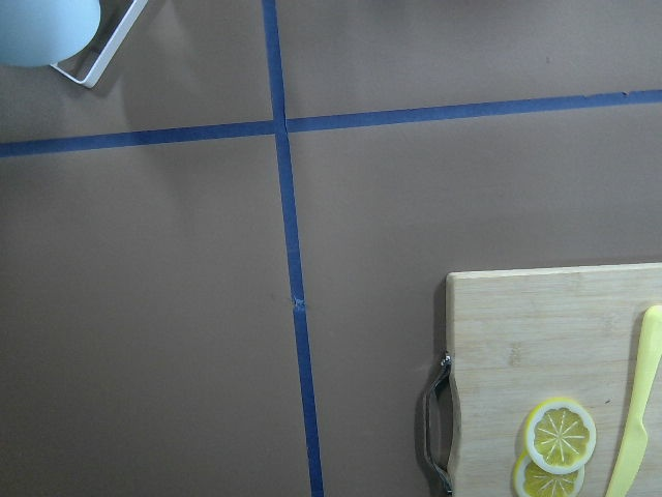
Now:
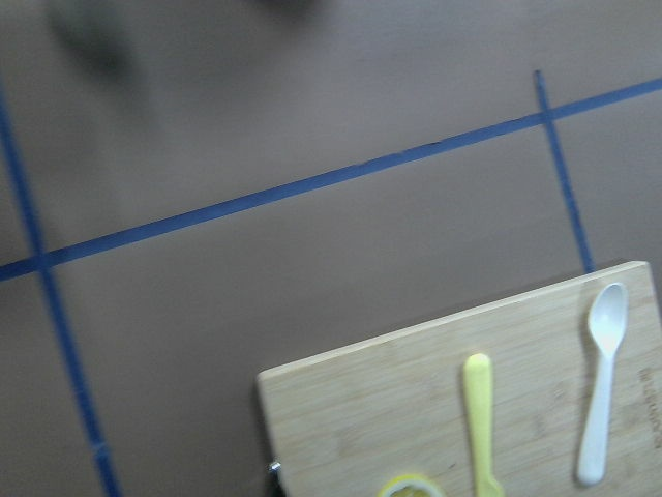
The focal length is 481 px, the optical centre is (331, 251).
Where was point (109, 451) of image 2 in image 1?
[306, 309]
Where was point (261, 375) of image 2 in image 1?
[454, 274]
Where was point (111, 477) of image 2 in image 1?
[301, 332]
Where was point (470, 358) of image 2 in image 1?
[652, 308]
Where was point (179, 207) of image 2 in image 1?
[412, 102]
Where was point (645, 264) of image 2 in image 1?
out of view
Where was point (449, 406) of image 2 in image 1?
[620, 346]
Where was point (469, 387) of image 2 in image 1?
[644, 334]
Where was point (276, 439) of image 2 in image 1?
[455, 335]
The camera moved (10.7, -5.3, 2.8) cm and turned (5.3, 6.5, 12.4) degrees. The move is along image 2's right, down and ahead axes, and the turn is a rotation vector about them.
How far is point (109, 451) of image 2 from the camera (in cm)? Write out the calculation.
In image 1: (306, 309)
Lens distortion: small
Without the rotation = (306, 309) rotated by (-5.3, -6.5, -12.4) degrees = (269, 366)
Parallax in x = 269 − 109 = 160 px
Pixels from centre = 269 − 331 = -62 px
Depth = (focal length × move right − pixels from centre × move ahead) ÷ parallax = (481 × 10.7 − (-62) × 2.8) ÷ 160 = (5146.7 − (-173.6)) ÷ 160 = 5320.3 ÷ 160 = 33.3 cm
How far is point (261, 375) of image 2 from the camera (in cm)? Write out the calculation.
In image 1: (454, 274)
Lens distortion: small
Without the rotation = (454, 274) rotated by (-5.3, -6.5, -12.4) degrees = (405, 297)
Parallax in x = 405 − 261 = 144 px
Pixels from centre = 405 − 331 = 74 px
Depth = (focal length × move right − pixels from centre × move ahead) ÷ parallax = (481 × 10.7 − 74 × 2.8) ÷ 144 = (5146.7 − 207.2) ÷ 144 = 4939.5 ÷ 144 = 34.3 cm
